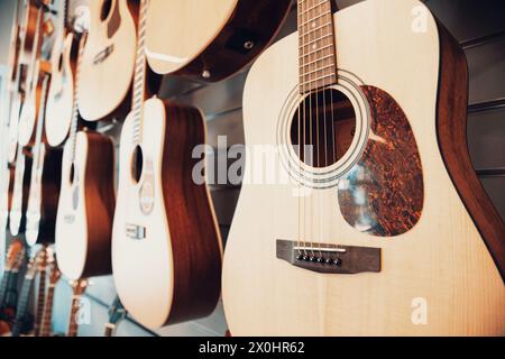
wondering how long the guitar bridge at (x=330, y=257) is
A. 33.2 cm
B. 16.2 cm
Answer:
B. 16.2 cm
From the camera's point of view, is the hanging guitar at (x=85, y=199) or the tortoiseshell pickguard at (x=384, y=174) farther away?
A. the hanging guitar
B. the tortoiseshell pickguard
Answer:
A. the hanging guitar
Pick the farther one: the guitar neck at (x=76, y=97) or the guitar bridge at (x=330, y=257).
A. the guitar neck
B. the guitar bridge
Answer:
A. the guitar neck
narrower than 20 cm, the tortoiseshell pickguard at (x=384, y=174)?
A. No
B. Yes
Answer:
B. Yes
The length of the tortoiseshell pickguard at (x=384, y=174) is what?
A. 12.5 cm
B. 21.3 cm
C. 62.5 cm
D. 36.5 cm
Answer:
B. 21.3 cm
